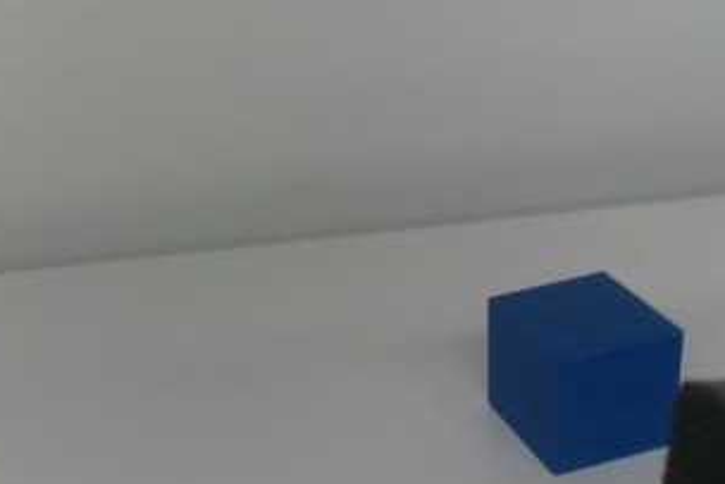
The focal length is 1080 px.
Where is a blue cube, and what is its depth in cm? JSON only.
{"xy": [585, 349], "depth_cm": 38.9}
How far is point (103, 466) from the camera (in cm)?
43.8
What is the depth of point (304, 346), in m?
0.502
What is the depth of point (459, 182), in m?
0.644
